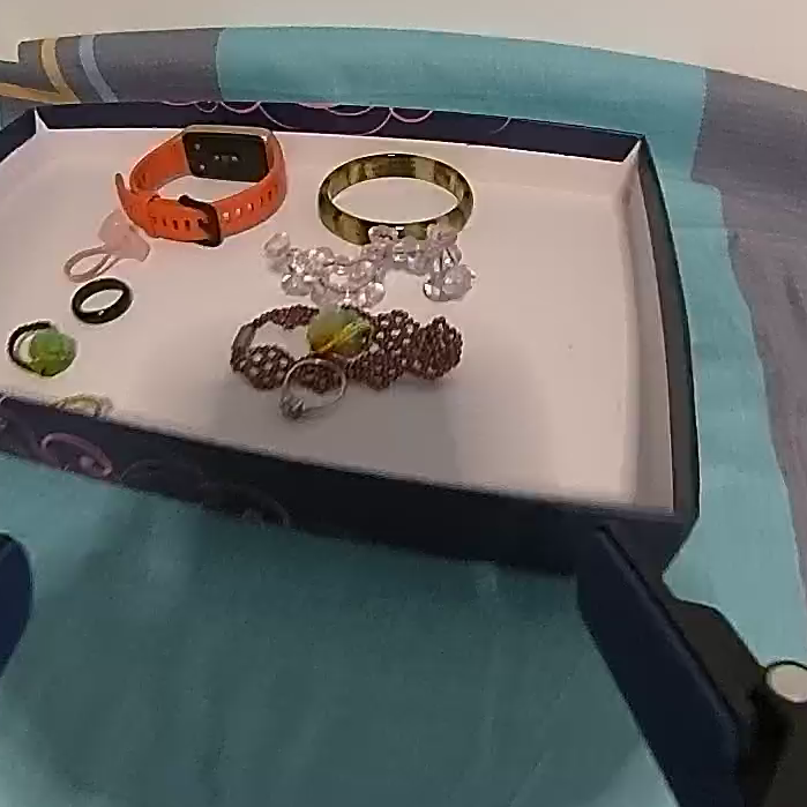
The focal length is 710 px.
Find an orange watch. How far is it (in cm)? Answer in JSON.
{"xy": [228, 154], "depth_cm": 30.1}
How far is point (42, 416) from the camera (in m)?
0.179
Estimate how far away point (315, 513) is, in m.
0.168
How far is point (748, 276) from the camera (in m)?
0.232
